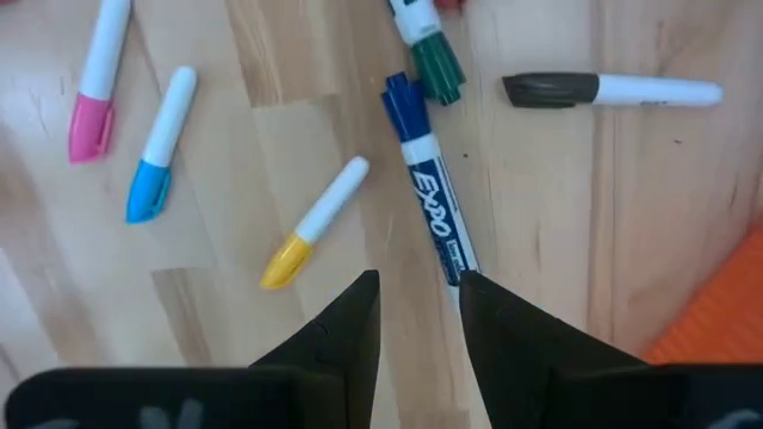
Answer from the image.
**how much sideways and how much vertical for the gripper to target the light-blue-capped marker seen at [160, 150]
[millimetres]**
Move the gripper 120 millimeters to the left and 19 millimeters up.

**Which way is the pink-capped marker seen at [97, 82], left or right of the gripper jaws?**
It's left for the pink-capped marker seen at [97, 82].

**The yellow-capped marker seen at [312, 227]: nearer than 200 millimeters to the end effector's fingertips? (Y/N)**
Y

**How far do the arm's fingertips sit from the blue-capped marker seen at [426, 196]? [millimetres]**
Around 70 millimeters to the blue-capped marker seen at [426, 196].

**Figure out the distance from the fingertips to the black-capped marker seen at [608, 88]. [millimetres]**
It measures 120 millimeters.

